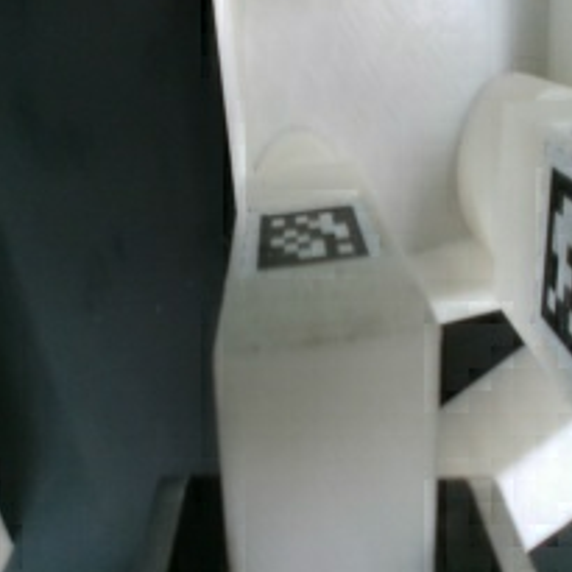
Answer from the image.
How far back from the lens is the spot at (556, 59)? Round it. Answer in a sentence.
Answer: The estimated depth of the spot at (556, 59) from the camera is 14 centimetres.
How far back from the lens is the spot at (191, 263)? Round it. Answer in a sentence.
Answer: The estimated depth of the spot at (191, 263) from the camera is 15 centimetres.
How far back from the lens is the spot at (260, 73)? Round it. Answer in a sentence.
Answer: The estimated depth of the spot at (260, 73) from the camera is 14 centimetres.
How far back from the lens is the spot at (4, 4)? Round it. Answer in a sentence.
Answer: The estimated depth of the spot at (4, 4) from the camera is 13 centimetres.
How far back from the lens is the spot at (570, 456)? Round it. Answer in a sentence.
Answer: The estimated depth of the spot at (570, 456) from the camera is 13 centimetres.
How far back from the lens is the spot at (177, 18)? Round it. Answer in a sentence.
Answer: The estimated depth of the spot at (177, 18) from the camera is 13 centimetres.
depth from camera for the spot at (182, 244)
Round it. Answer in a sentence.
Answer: The distance between the camera and the spot at (182, 244) comes out to 15 centimetres.
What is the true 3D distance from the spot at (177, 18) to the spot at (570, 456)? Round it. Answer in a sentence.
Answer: The distance of the spot at (177, 18) from the spot at (570, 456) is about 14 centimetres.
